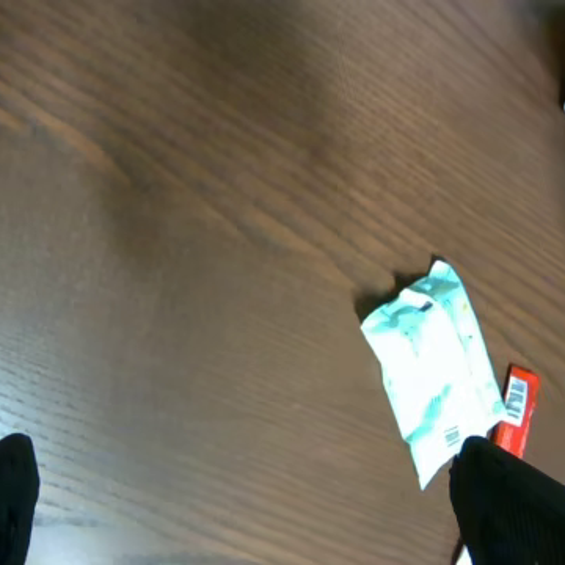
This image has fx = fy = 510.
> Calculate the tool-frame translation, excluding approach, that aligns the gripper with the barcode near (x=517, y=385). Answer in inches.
Right 8.2 in, then down 6.4 in
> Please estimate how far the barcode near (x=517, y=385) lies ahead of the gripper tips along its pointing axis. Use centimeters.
Approximately 23.5 cm
